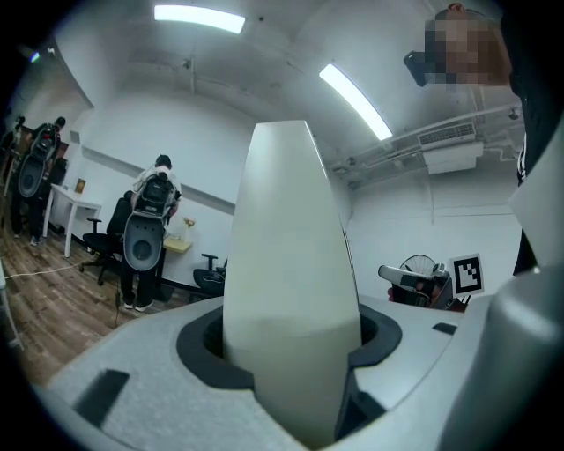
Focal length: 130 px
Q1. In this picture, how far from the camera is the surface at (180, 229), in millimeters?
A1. Roughly 1563 millimeters.

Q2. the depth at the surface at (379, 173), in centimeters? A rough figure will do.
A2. Roughly 247 centimeters.

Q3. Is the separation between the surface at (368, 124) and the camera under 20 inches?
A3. No.

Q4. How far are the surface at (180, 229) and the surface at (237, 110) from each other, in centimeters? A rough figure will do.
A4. Roughly 216 centimeters.

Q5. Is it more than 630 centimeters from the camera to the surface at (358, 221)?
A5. No.

